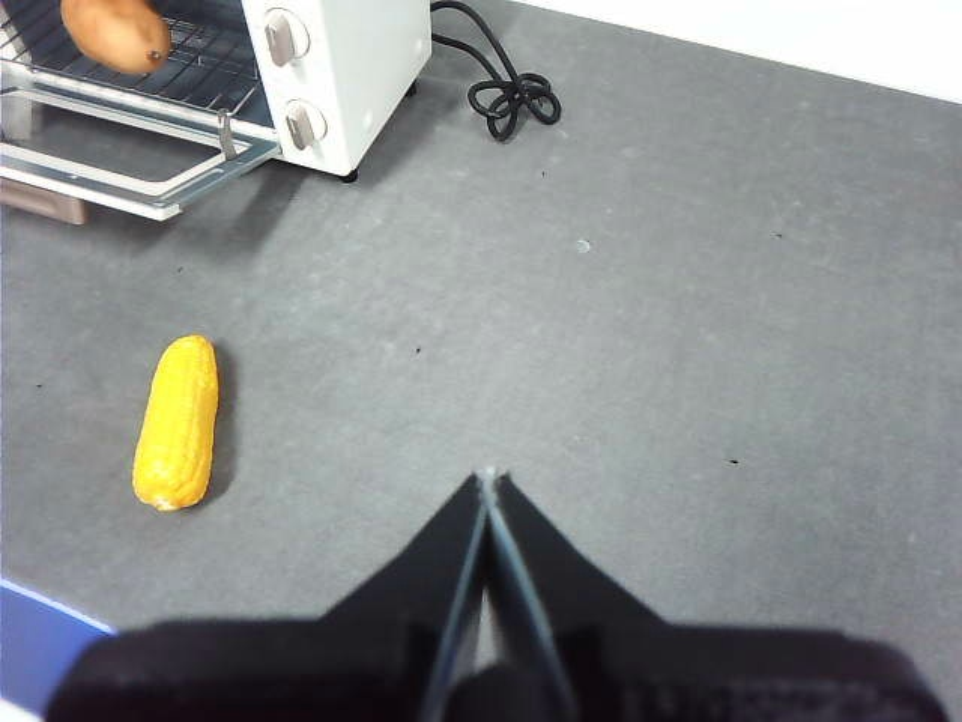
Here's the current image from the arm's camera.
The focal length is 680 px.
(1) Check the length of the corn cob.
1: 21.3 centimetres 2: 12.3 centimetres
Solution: 2: 12.3 centimetres
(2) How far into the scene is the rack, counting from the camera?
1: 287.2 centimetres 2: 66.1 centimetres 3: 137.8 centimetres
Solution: 2: 66.1 centimetres
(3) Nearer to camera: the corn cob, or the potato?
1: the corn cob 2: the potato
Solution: 1: the corn cob
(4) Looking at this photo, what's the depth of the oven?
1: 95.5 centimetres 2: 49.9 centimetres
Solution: 2: 49.9 centimetres
